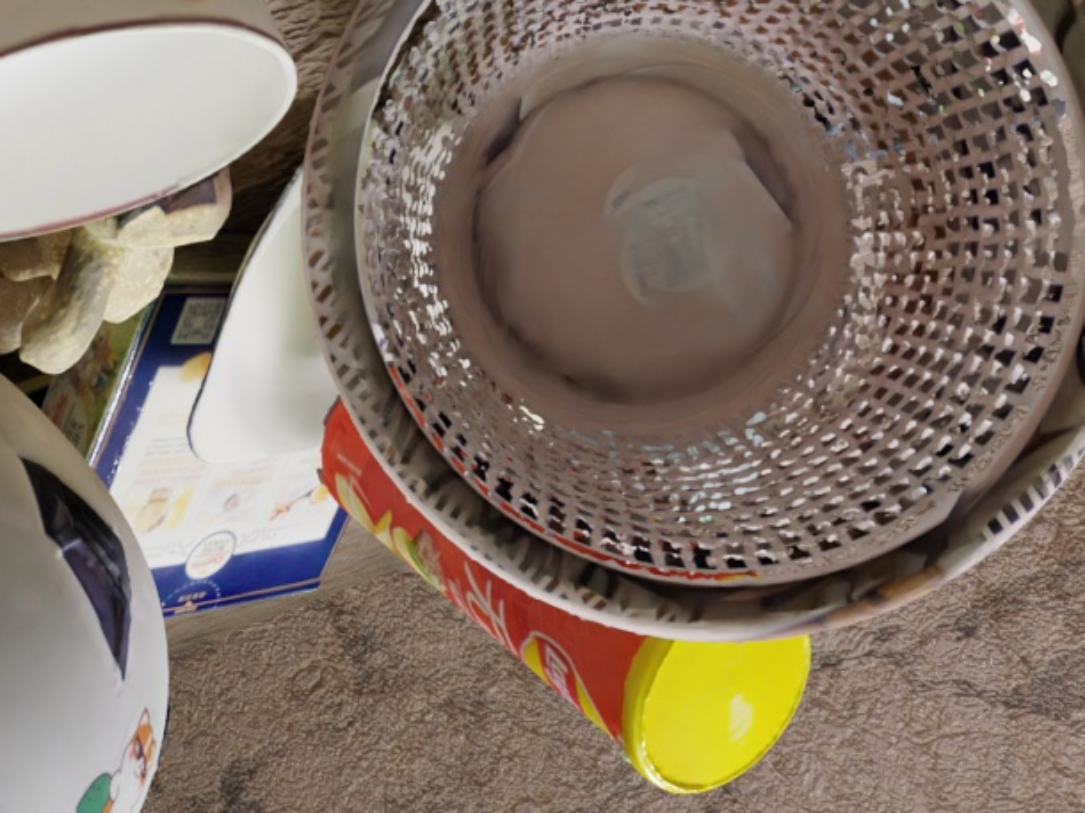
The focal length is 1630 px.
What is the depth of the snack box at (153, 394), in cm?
72.2
